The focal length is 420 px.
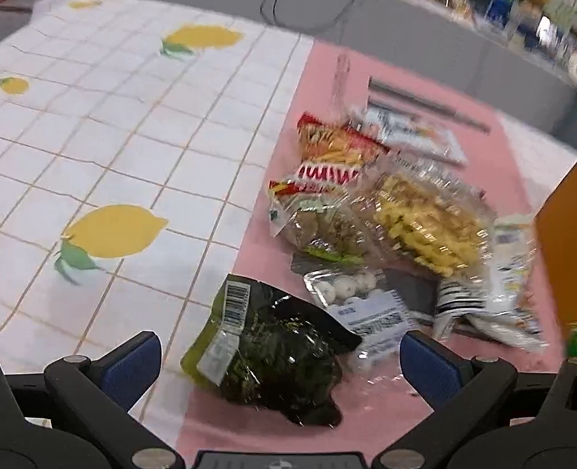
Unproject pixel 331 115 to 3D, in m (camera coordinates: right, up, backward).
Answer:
(0.046, 0.126, -0.435)

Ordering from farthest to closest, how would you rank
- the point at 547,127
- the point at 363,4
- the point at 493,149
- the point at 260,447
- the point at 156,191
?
the point at 547,127, the point at 363,4, the point at 493,149, the point at 156,191, the point at 260,447

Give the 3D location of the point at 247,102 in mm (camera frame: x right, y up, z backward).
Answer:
(-41, 134, -415)

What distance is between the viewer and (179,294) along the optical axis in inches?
10.14

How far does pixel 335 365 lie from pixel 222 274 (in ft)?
0.318

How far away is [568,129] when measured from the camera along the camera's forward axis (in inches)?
55.36

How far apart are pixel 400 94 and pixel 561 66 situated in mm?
1448

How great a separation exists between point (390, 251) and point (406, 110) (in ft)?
0.910

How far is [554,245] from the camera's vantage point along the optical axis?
360 mm

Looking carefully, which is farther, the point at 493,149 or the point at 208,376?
the point at 493,149

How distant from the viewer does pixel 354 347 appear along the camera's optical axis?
230 mm

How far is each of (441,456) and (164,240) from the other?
0.249 metres

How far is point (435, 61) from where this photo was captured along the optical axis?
57.47 inches

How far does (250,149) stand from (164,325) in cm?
18.2

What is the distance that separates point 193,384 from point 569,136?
1.739 meters

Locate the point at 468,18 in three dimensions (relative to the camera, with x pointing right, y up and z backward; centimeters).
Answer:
(71.1, 84.6, -140.1)

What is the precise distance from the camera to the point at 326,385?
219 millimetres

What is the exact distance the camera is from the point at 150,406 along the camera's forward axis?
0.206 m

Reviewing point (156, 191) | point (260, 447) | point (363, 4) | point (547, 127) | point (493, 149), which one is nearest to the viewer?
point (260, 447)

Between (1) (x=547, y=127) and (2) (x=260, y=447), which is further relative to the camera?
(1) (x=547, y=127)

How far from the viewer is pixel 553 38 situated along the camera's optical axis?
138.2 centimetres

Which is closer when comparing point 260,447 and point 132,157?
point 260,447

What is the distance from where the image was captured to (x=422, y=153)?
1.371 ft
